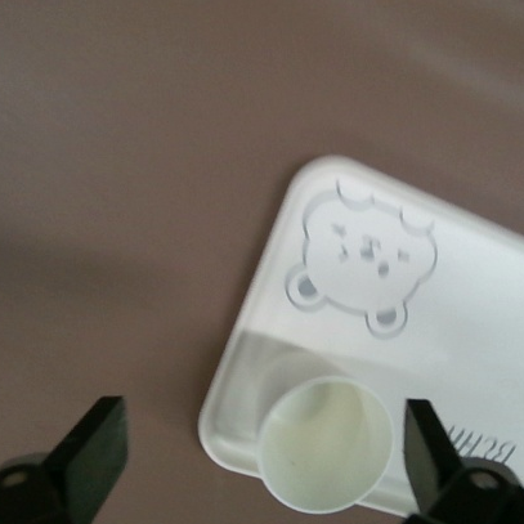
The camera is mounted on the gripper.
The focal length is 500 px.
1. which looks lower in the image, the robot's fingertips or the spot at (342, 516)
the spot at (342, 516)
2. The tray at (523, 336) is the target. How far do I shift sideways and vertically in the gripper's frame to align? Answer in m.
right 0.183 meters and down 0.031 meters
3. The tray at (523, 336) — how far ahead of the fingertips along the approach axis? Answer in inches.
roughly 8.4 inches
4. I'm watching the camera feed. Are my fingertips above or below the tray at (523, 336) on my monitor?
below
